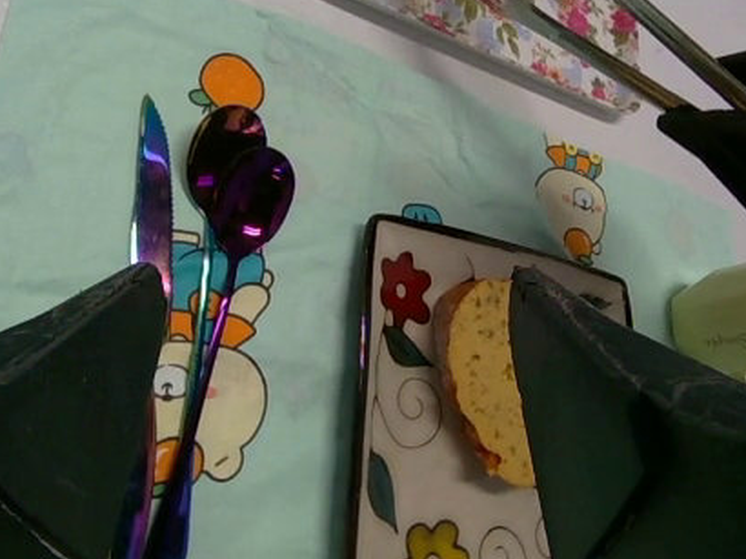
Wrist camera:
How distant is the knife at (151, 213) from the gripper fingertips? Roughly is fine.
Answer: around 21 centimetres
